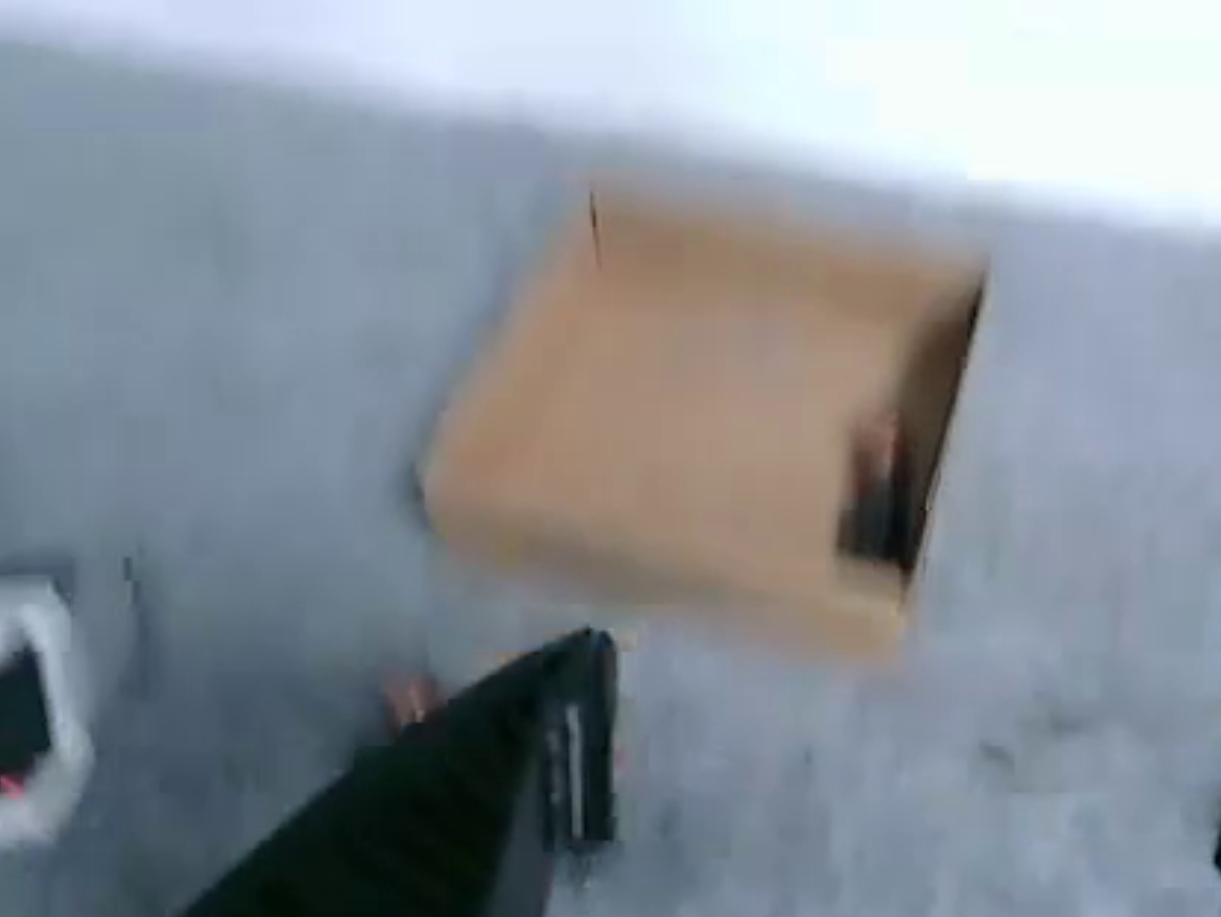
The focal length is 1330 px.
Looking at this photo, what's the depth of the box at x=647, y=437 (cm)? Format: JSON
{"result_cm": 45.4}

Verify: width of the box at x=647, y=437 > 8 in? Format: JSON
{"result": false}

